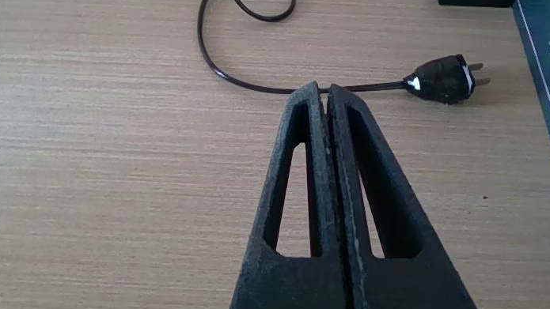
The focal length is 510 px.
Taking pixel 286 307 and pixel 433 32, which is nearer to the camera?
pixel 286 307

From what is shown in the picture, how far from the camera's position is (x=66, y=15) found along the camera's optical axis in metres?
0.40

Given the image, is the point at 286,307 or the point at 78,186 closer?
the point at 286,307

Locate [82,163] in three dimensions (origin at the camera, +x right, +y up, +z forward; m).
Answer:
(-0.124, -0.005, 0.332)

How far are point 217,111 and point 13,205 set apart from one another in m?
0.14

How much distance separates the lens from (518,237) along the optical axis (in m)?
0.32

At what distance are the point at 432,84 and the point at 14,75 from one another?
301 millimetres

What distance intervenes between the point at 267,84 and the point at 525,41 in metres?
0.22

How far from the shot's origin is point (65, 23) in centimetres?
39.2

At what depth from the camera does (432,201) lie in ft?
1.09

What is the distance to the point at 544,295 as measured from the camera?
0.31m

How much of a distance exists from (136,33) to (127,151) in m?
0.10

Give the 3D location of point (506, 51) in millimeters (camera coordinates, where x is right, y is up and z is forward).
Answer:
(187, 84, 404)

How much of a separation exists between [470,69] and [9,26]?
1.168ft

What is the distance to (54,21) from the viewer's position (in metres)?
0.39

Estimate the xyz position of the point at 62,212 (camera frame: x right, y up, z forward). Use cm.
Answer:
(-13.0, -3.5, 31.5)

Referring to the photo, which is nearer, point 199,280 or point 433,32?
point 199,280

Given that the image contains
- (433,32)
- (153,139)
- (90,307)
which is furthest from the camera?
(433,32)

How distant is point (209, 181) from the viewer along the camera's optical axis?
33.0 centimetres

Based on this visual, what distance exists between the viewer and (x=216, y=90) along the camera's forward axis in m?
0.37

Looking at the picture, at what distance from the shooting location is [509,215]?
33.1 centimetres

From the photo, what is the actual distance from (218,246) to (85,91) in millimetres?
152

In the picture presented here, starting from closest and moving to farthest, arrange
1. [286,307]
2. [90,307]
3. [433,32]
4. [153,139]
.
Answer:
1. [286,307]
2. [90,307]
3. [153,139]
4. [433,32]
